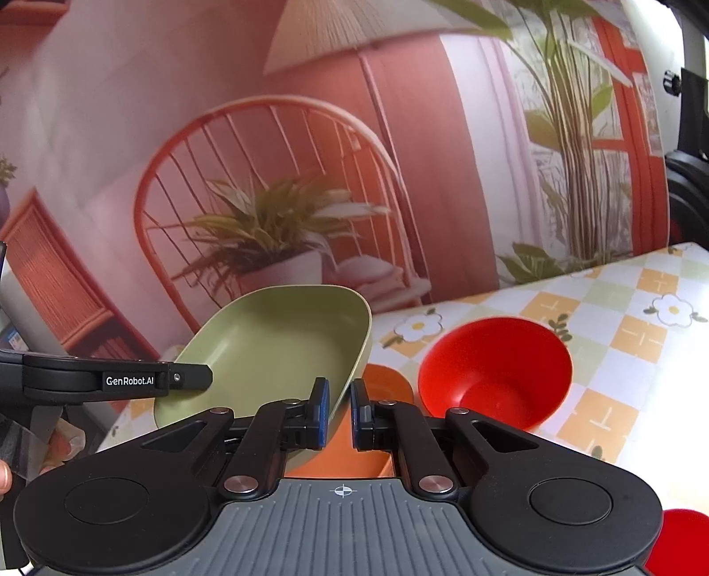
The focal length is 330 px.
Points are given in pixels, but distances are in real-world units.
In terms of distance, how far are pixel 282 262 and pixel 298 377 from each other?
1.122 ft

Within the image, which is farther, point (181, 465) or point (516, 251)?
point (516, 251)

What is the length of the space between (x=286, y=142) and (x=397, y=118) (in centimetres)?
14.7

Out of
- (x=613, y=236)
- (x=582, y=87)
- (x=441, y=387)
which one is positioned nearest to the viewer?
(x=441, y=387)

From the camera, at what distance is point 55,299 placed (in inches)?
19.31

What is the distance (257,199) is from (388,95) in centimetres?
22.8

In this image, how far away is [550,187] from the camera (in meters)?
0.40

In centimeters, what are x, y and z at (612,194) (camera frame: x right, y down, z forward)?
(44.5, -18.8, 37.7)

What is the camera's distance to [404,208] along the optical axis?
1.477 ft

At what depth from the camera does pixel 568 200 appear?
1.331ft

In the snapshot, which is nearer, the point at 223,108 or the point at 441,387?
the point at 441,387

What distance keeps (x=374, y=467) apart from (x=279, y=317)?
138 mm

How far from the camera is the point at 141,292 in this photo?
0.52m

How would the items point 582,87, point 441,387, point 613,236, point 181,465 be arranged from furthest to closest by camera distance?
point 613,236
point 582,87
point 441,387
point 181,465

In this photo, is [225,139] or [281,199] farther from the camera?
[281,199]

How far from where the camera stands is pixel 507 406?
9.48 inches

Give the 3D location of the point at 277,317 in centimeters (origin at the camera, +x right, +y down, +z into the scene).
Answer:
(-4.4, 0.6, 23.2)

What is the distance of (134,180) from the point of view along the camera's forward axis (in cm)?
39.0

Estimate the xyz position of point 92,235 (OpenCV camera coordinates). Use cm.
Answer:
(-41.5, -12.5, 43.2)

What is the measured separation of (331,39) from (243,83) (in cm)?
12.4

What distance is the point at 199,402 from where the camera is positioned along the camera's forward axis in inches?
7.67

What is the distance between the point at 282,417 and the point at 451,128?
42.8cm

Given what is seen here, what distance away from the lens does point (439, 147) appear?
15.47 inches
